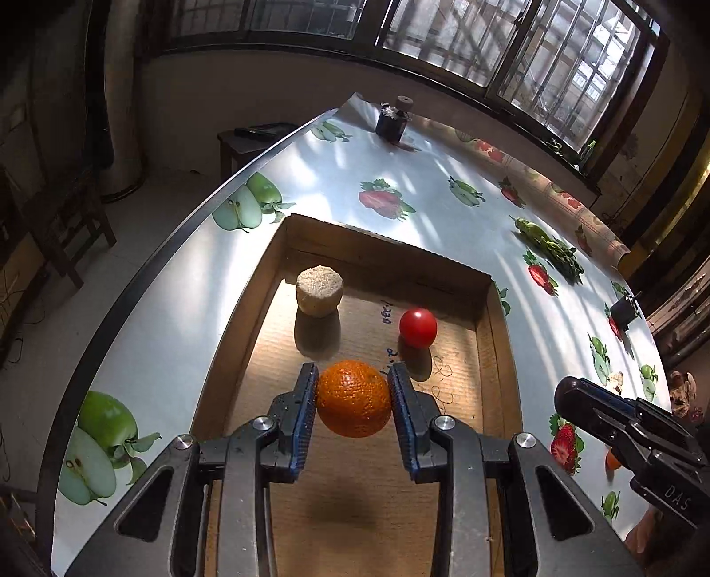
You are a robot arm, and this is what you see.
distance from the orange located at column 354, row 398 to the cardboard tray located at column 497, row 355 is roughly 16 cm
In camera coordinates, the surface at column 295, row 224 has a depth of 22 cm.
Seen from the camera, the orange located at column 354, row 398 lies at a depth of 10 cm.
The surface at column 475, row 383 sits 21 cm from the camera.
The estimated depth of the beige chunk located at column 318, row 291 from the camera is 18 cm.
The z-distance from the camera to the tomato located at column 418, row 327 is 19 cm.
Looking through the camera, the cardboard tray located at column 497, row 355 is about 20 cm away.
